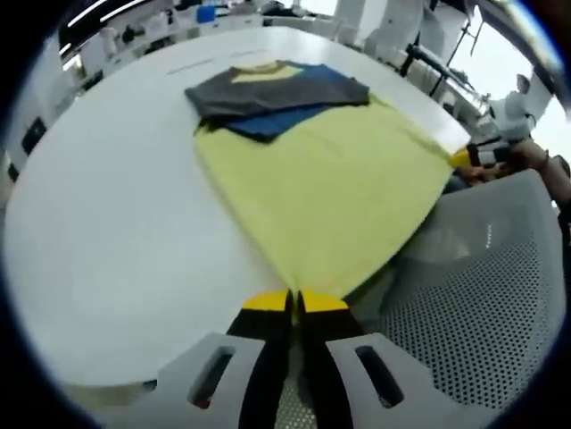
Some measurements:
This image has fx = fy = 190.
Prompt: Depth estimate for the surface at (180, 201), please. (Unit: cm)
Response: Approximately 16.1 cm.

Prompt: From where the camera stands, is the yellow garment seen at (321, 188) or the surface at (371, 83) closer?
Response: The yellow garment seen at (321, 188) is nearer the lens.

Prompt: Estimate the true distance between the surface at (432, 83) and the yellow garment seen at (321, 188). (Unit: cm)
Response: Somewhere around 206.9 cm.

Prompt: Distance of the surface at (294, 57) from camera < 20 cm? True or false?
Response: False

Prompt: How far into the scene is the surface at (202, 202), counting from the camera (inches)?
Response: Close to 6.4 in.

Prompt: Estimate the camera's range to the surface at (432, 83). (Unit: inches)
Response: Roughly 45.7 in.

